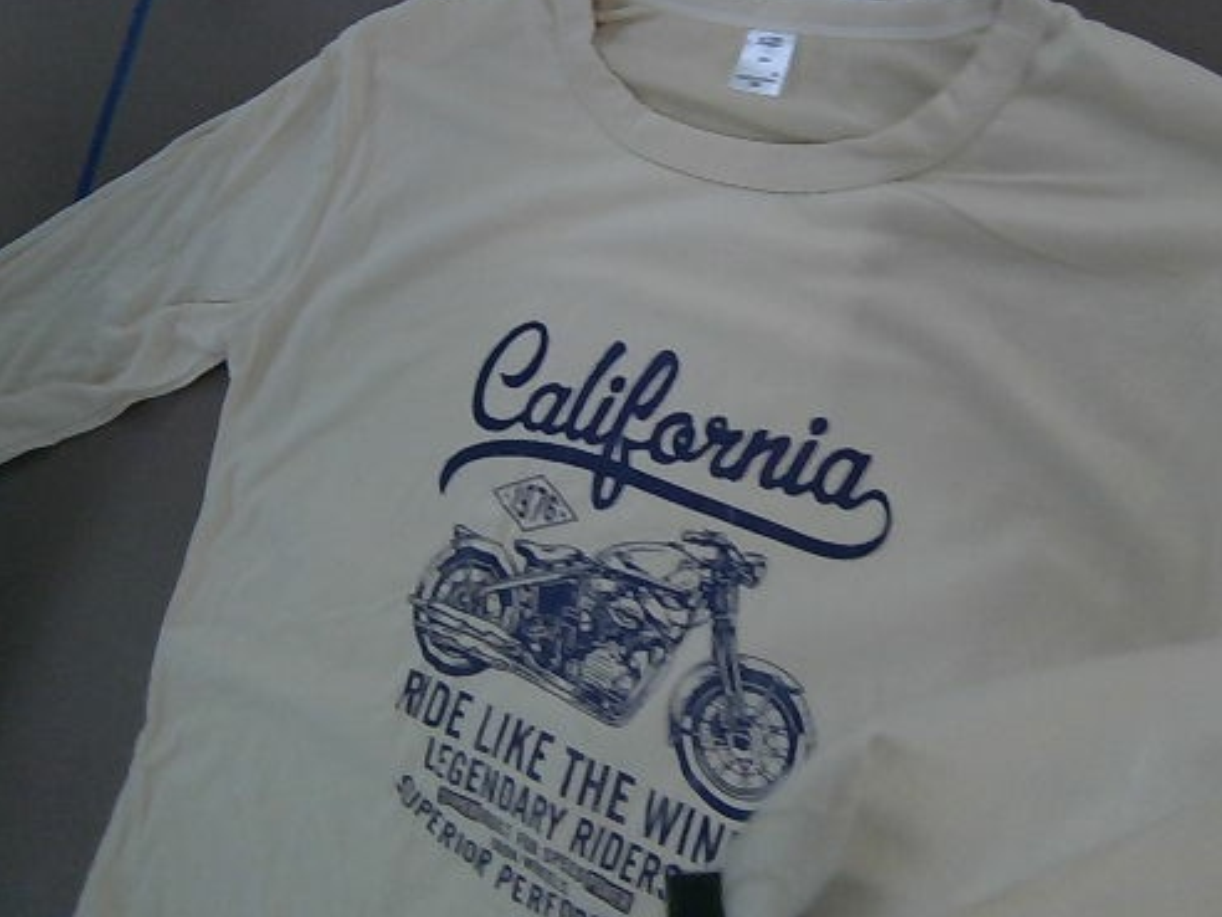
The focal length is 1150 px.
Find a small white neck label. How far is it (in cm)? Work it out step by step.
Location: (768, 50)
Endpoints: (753, 92), (772, 33)
Size in pixels = √((772 - 753)² + (92 - 33)²) = 62 px
Physical size ≈ 2.4 cm
Distance from the camera = focal length × physical size / size in pixels = 1150 × 2.4 / 62 = 44.5 cm
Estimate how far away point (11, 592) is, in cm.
58.5
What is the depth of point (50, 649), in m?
0.563
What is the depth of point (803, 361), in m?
0.404
